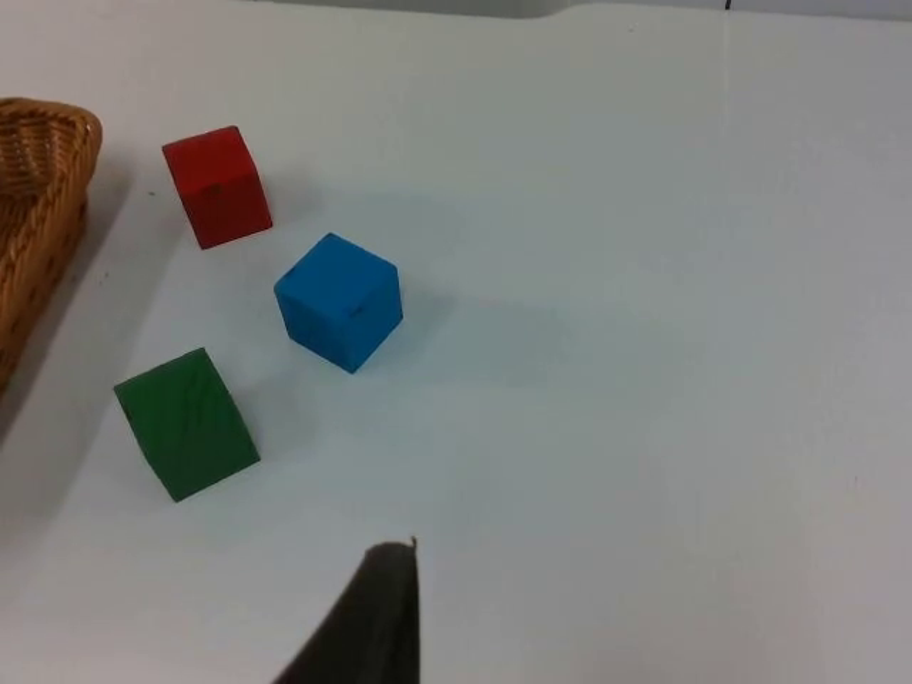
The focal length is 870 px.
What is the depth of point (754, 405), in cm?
48.3
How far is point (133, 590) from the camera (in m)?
0.432
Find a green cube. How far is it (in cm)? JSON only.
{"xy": [185, 419], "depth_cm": 43.1}
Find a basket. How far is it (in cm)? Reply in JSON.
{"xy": [49, 138], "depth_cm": 56.1}
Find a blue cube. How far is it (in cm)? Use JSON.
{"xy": [339, 302], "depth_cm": 47.2}
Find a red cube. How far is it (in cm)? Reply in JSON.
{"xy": [214, 171], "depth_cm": 53.4}
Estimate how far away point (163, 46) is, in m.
0.693
